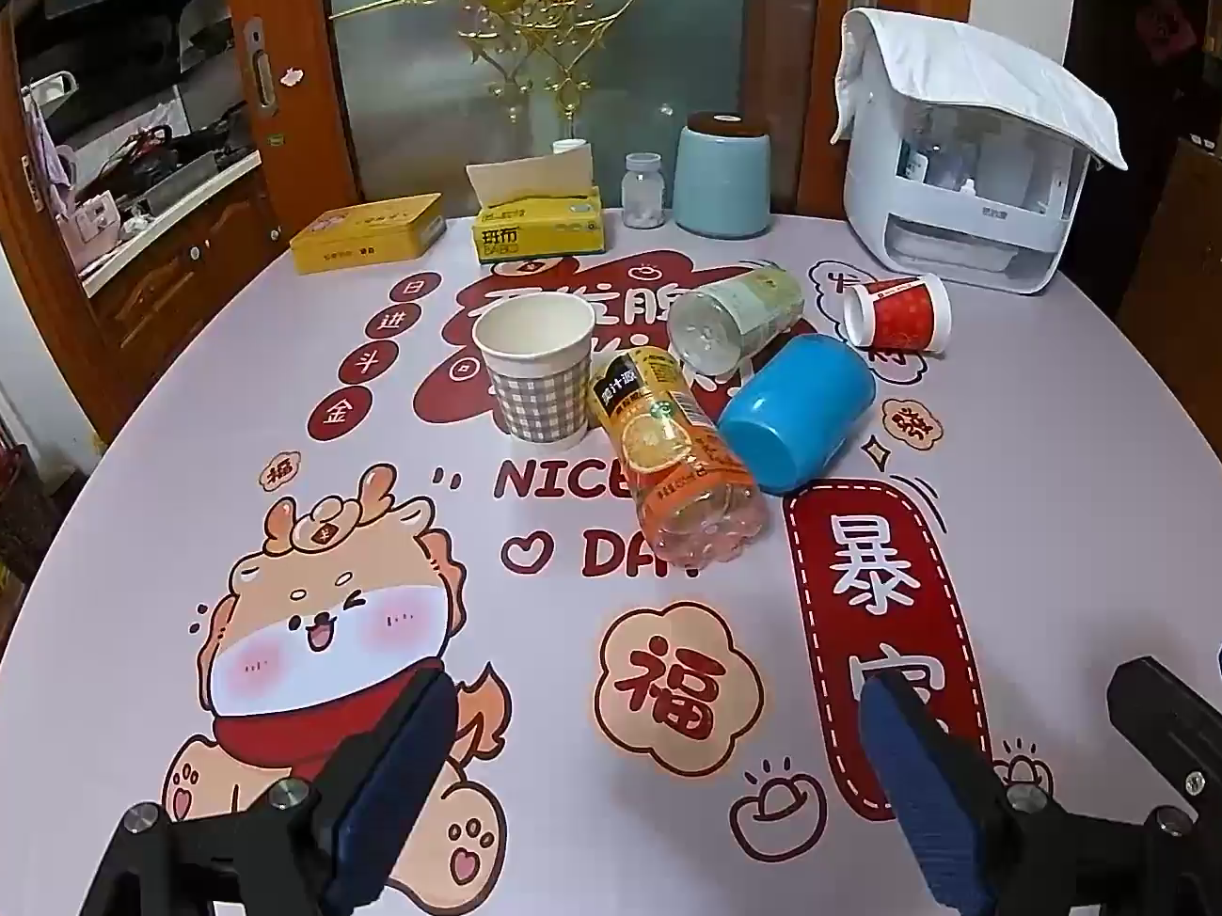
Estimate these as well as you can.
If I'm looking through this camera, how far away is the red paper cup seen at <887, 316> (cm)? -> 41.7 cm.
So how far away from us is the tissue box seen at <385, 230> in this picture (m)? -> 0.549 m.
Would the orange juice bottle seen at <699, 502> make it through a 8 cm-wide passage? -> Yes.
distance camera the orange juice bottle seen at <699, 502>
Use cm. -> 27.1 cm.
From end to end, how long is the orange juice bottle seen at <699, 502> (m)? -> 0.138 m.
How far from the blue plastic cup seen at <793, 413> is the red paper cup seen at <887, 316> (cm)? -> 18.0 cm.
